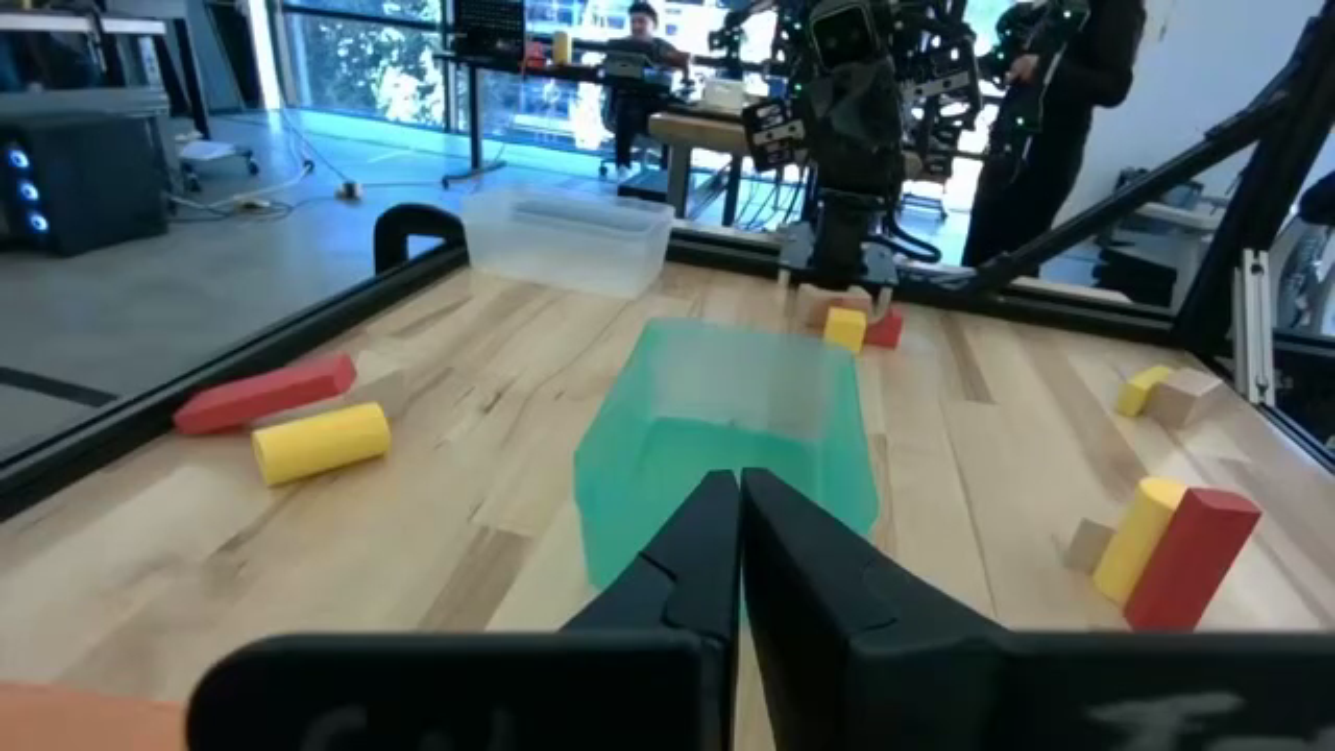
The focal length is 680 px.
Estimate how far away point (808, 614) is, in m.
0.068
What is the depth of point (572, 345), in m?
0.533
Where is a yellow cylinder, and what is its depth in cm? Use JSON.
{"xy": [303, 447], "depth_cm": 34.1}
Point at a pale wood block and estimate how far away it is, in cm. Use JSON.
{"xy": [1190, 395], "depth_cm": 51.0}
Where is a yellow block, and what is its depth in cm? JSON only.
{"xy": [1160, 491], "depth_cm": 31.6}
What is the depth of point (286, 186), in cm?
391.5
